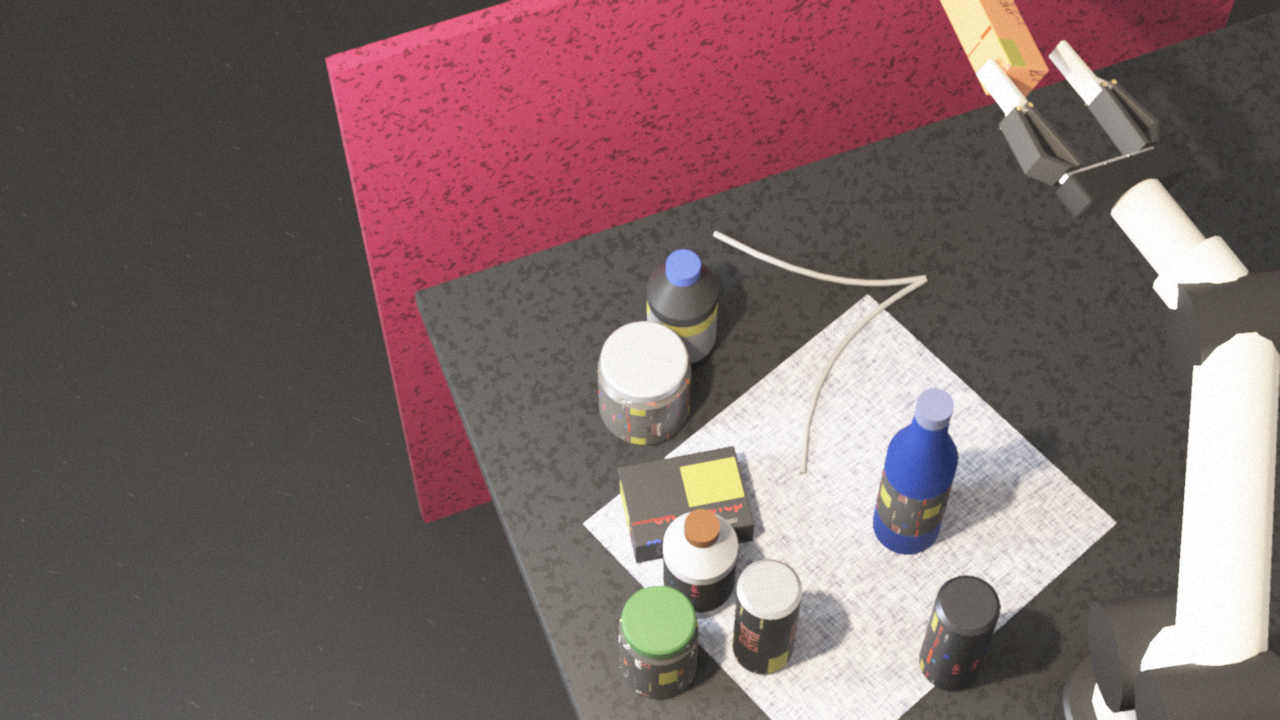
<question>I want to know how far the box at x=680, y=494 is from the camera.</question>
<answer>1.98 metres.</answer>
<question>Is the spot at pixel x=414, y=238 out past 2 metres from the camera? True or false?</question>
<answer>True.</answer>
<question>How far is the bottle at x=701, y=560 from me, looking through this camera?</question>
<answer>1.87 metres.</answer>
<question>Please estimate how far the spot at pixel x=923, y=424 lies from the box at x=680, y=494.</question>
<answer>0.27 metres.</answer>
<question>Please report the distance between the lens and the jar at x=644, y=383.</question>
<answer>1.97 metres.</answer>
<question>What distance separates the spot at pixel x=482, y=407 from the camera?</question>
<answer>2.06 metres.</answer>
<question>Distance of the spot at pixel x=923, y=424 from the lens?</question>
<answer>1.81 metres.</answer>
